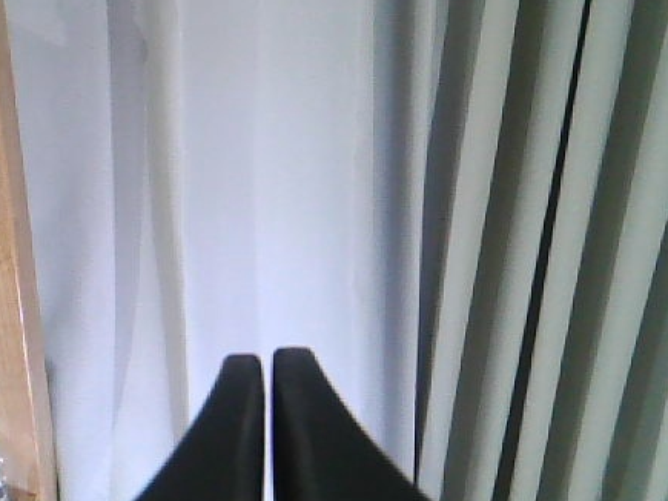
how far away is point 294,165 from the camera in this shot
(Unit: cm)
89 cm
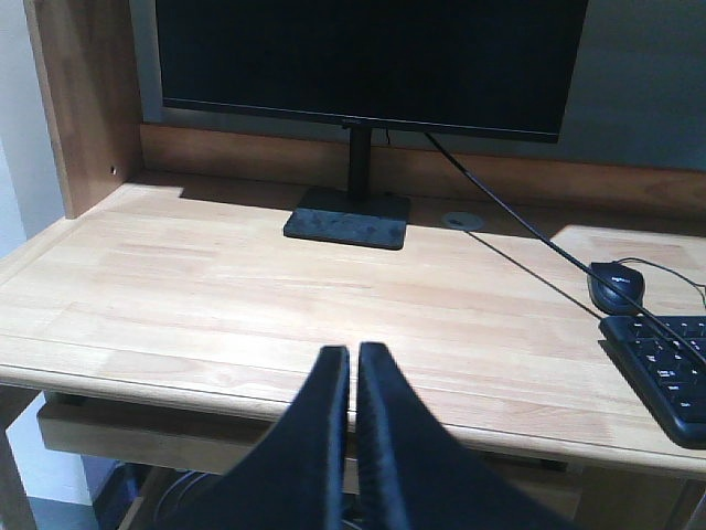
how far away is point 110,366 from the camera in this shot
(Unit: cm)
54 cm
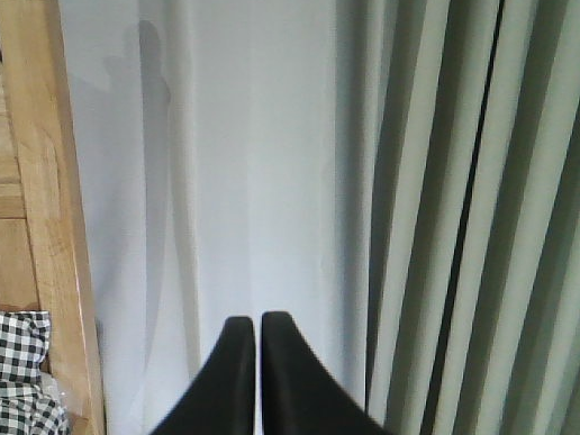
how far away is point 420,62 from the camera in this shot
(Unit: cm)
92 cm
